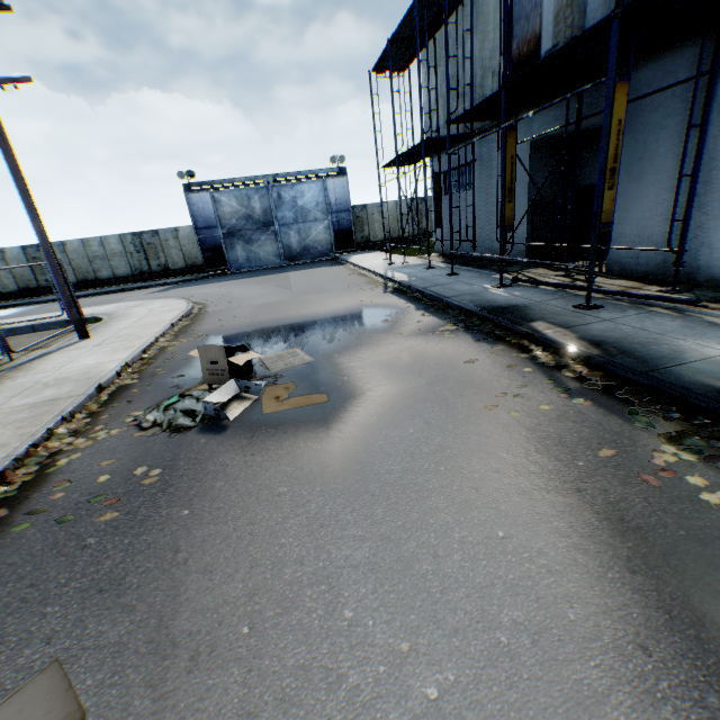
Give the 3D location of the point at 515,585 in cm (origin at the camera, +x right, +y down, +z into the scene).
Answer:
(103, 149, 238)

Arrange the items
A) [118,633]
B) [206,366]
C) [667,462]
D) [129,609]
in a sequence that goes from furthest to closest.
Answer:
[206,366]
[667,462]
[129,609]
[118,633]

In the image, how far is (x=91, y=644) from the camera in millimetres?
2363

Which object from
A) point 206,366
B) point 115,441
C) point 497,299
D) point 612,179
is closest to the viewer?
point 115,441

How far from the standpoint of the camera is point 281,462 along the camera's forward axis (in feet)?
13.0

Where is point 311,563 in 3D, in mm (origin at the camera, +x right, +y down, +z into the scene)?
(-372, 1542, 2734)

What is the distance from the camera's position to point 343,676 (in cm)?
202

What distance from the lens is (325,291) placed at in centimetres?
1402

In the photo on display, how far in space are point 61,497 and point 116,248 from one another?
27247 millimetres

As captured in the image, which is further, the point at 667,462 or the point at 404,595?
the point at 667,462

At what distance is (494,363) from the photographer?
5746mm

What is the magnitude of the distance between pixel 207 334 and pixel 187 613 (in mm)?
8255

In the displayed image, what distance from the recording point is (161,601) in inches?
102

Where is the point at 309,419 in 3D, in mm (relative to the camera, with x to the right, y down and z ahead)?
(-668, 788, 4805)

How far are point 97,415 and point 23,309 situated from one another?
71.5ft

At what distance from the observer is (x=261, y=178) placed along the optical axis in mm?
26016

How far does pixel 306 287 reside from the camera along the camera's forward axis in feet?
51.5

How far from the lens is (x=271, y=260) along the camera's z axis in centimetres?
2772

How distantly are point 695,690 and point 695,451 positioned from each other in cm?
224

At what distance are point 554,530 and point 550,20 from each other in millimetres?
9149

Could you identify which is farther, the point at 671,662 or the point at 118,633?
the point at 118,633

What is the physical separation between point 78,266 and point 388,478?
3051cm

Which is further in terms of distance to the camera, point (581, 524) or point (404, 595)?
point (581, 524)
